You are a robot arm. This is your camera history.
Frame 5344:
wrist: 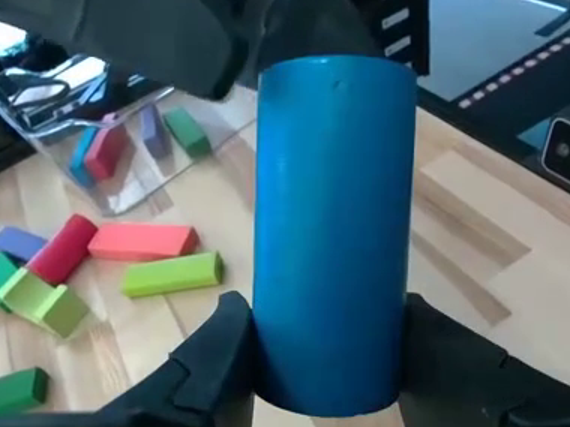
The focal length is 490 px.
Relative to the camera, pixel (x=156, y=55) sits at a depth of 9 centimetres.
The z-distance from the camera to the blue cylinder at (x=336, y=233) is 8 centimetres.
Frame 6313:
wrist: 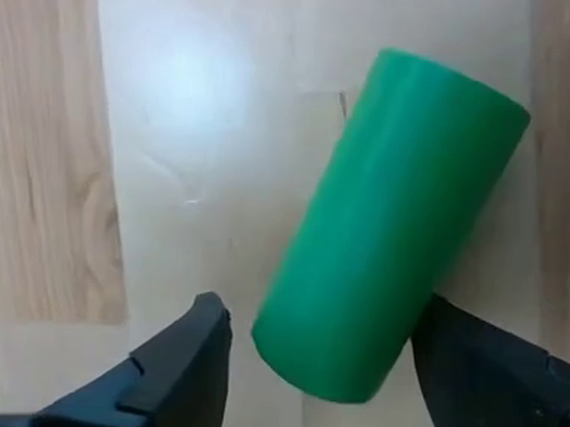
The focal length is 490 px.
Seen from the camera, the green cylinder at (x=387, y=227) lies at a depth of 8 centimetres.
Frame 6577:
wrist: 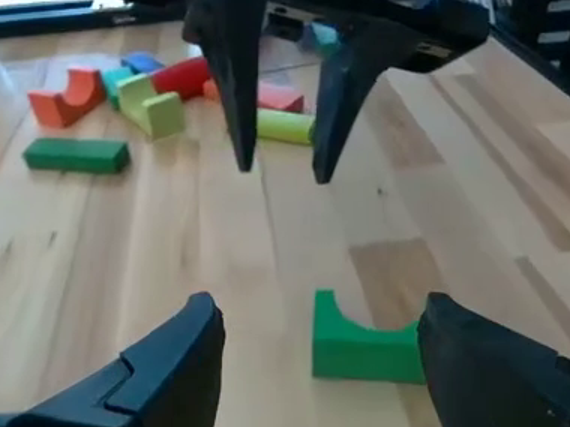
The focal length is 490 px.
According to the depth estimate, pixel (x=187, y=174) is 35 centimetres from the camera.
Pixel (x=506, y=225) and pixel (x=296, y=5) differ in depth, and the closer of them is pixel (x=296, y=5).
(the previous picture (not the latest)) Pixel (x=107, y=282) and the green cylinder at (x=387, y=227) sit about 7 centimetres from each other.
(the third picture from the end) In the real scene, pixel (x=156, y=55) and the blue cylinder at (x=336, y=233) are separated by 5 centimetres, point to point.
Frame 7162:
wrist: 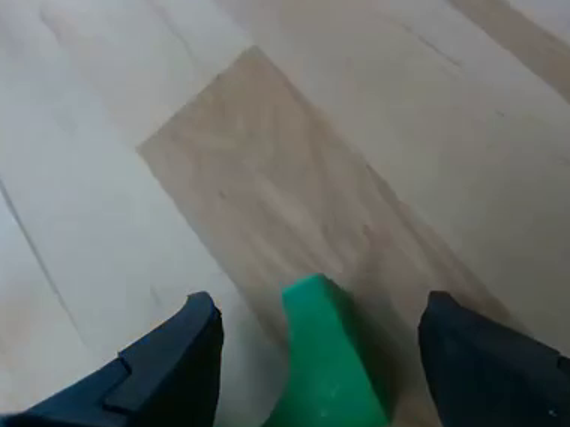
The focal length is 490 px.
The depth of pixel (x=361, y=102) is 13 centimetres.
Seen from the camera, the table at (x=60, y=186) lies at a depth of 14 centimetres.
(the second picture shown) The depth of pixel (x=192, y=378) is 7 centimetres.
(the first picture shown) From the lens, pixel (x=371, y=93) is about 8 centimetres away.
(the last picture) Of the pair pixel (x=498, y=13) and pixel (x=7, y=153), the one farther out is pixel (x=7, y=153).
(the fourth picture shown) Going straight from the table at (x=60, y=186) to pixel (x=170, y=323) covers 8 centimetres.
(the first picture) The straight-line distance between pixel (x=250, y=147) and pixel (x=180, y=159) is 7 centimetres.
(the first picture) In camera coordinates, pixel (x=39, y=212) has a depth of 48 centimetres.
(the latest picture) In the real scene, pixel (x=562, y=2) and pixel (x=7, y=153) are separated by 16 centimetres, point to point.
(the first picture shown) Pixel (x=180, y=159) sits 47 centimetres from the camera.
